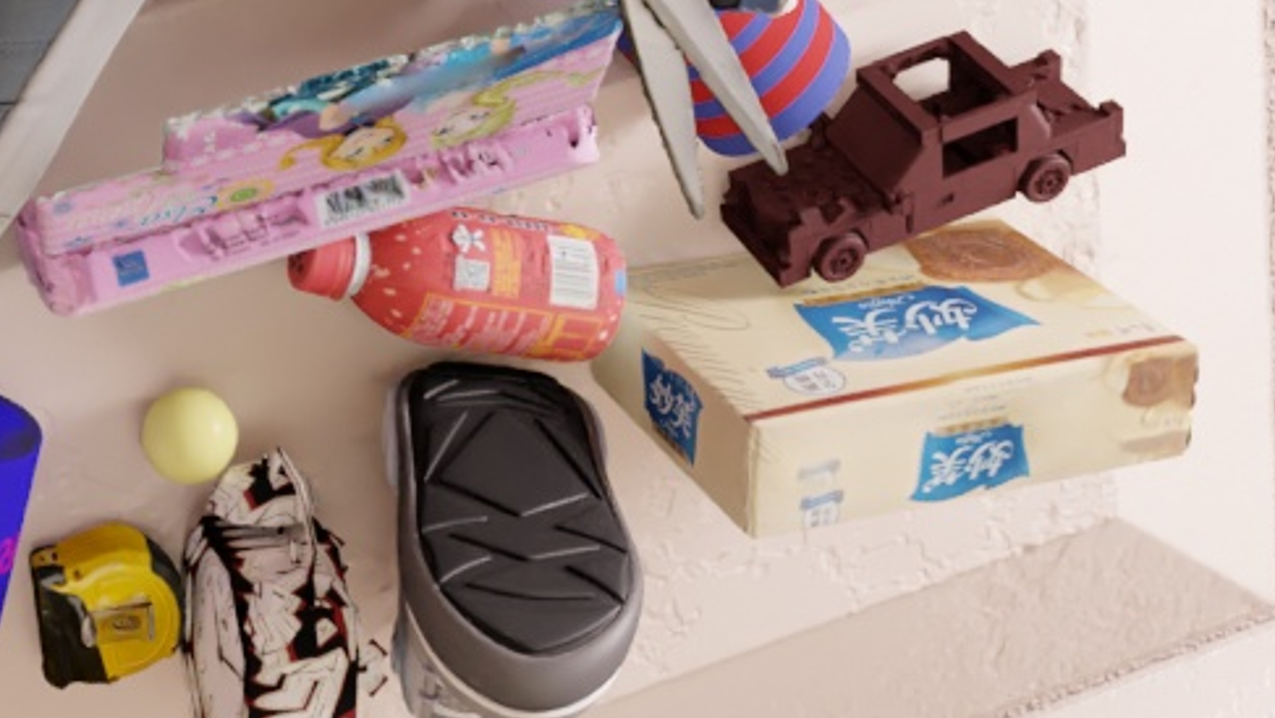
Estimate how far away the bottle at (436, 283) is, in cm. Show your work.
Opposite edges: (289, 258), (623, 309)
True size ≈ 14.1 cm
Apparent size = √((623 - 289)² + (309 - 258)²) = 338 px
Focal length ≈ 2400 px
Distance = focal length × true size / apparent size = 2400 × 14.1 / 338 = 100.1 cm
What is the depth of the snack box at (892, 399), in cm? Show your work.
Opposite edges: (628, 418), (1187, 342)
True size ≈ 24.1 cm
Apparent size = √((1187 - 628)² + (418 - 342)²) = 564 px
Distance = focal length × true size / apparent size = 2400 × 24.1 / 564 = 102.6 cm
